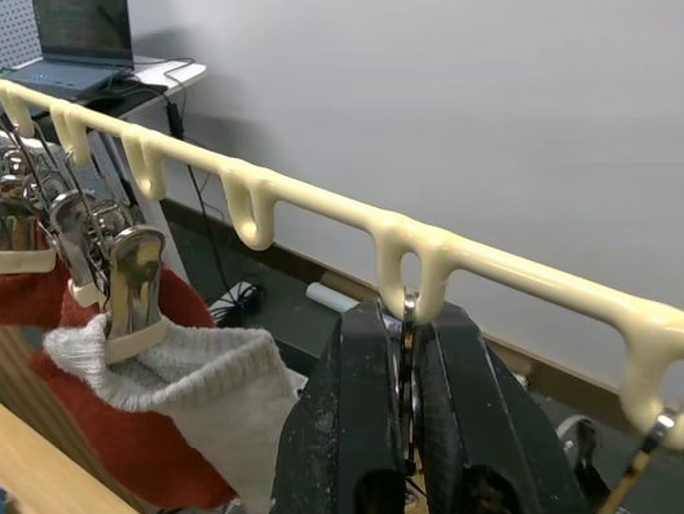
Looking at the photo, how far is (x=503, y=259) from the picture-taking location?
0.261 feet

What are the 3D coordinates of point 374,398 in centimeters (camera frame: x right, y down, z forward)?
(0.4, 1.9, 6.7)

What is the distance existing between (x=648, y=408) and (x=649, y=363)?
11 mm

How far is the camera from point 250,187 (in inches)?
4.14

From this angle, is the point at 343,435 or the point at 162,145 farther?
the point at 162,145

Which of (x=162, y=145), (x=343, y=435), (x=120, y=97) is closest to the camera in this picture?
(x=343, y=435)

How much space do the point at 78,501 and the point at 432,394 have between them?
349 millimetres

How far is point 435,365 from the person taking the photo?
0.077m

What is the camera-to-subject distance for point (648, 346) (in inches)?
2.76

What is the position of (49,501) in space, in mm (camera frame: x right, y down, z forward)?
(-195, 163, 334)

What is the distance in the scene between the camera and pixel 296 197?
0.101 metres

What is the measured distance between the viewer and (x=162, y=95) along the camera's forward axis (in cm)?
96.8

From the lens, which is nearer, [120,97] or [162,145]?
[162,145]

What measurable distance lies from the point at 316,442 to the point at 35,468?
38.3cm

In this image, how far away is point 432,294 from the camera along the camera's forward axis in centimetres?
8.5

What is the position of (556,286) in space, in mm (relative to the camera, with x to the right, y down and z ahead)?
(32, 5, 75)

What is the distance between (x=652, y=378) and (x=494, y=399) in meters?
0.025

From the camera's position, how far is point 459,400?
6.7cm

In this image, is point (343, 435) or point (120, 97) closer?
point (343, 435)

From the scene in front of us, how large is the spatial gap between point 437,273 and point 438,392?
0.068 feet

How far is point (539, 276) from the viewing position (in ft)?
0.252

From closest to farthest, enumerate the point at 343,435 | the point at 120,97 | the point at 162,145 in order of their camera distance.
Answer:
the point at 343,435 < the point at 162,145 < the point at 120,97
